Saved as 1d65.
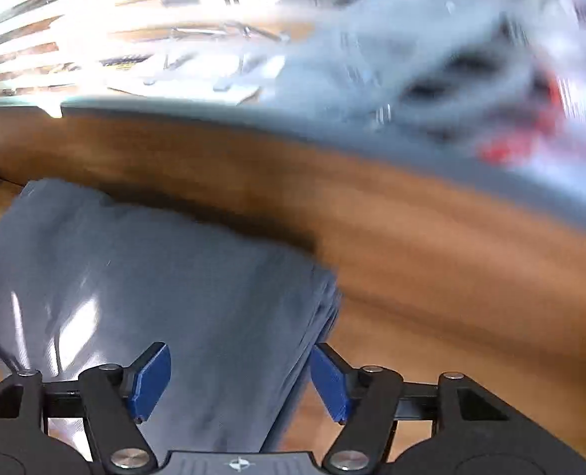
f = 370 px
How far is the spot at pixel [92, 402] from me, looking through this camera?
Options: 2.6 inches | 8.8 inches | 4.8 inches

2.6 inches

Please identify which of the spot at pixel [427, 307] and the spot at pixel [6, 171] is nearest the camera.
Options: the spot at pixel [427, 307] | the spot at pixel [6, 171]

the spot at pixel [427, 307]

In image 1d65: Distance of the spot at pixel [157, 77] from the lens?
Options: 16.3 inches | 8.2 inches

8.2 inches

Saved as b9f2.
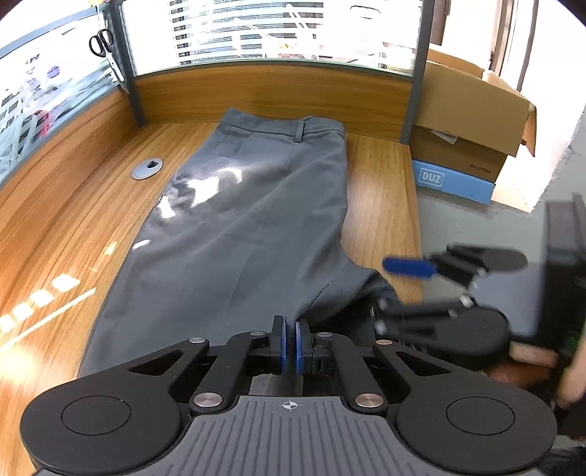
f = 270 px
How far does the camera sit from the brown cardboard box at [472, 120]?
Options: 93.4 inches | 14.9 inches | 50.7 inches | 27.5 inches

14.9 inches

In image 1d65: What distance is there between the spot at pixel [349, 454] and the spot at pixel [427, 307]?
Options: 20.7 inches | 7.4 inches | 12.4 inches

7.4 inches

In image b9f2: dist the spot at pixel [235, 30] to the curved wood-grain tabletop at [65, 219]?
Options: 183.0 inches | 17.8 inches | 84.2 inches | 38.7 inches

17.8 inches

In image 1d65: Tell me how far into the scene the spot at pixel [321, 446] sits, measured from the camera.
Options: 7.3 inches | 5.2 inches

7.3 inches

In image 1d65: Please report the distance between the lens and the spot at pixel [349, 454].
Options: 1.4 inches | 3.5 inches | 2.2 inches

2.2 inches

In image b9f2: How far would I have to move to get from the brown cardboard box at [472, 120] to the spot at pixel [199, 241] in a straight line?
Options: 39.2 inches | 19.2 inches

19.2 inches

